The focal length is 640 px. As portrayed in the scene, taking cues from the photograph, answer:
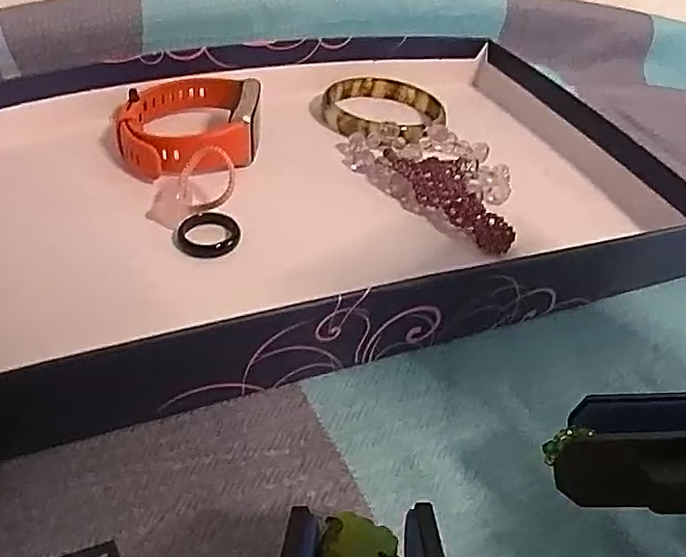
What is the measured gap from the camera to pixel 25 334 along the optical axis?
179 millimetres

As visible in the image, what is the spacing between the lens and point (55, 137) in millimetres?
267

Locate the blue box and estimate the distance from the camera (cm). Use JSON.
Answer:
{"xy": [309, 360], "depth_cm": 17.4}

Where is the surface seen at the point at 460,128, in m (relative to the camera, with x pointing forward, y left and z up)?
(0.318, -0.059, 0.078)

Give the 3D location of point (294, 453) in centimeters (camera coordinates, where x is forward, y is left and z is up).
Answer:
(16.1, 1.3, -4.5)

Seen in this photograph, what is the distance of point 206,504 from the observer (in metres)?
0.15

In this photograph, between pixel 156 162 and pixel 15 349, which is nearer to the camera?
pixel 15 349

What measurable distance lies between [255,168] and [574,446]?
0.17 m

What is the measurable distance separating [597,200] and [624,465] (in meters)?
0.18

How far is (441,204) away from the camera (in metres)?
0.24

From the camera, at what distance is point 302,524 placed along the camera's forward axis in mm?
111

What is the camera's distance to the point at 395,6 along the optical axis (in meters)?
0.39

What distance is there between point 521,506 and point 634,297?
0.377ft

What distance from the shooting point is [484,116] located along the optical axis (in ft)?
1.09

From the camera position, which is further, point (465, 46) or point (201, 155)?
point (465, 46)

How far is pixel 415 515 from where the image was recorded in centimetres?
11.3

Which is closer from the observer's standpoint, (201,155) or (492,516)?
(492,516)

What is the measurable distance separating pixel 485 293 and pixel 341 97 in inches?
6.78
